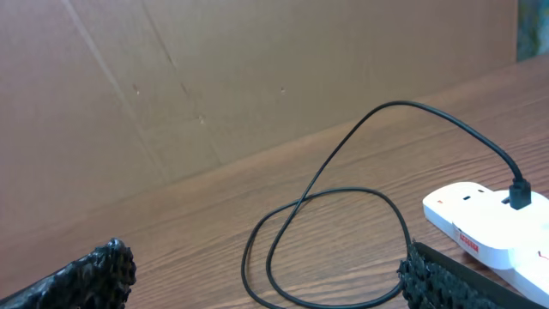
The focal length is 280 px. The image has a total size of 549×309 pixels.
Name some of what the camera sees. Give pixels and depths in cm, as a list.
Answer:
- plug (518,196): 21.7 cm
- brown cardboard wall (258,77): 58.5 cm
- socket (479,227): 22.9 cm

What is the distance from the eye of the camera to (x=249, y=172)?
58.3cm

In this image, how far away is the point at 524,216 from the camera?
0.706 ft

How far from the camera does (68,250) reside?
1.871 ft

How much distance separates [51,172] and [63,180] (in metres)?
0.030

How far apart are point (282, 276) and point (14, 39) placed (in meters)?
0.684

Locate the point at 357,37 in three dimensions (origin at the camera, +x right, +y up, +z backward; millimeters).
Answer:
(170, 231, -552)

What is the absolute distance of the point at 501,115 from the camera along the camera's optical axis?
43.8cm

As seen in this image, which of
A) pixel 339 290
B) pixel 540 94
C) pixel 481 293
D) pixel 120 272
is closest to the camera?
pixel 481 293

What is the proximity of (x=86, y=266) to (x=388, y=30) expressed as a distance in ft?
2.017

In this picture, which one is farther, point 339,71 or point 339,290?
point 339,71

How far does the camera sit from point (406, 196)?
360 millimetres

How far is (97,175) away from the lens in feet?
2.226

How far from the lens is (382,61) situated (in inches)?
22.51

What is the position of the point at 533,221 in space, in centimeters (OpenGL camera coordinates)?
(20.0, -5.2, -21.1)

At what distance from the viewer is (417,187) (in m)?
0.369

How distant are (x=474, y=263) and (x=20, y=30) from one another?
2.687ft

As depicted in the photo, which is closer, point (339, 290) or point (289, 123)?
point (339, 290)
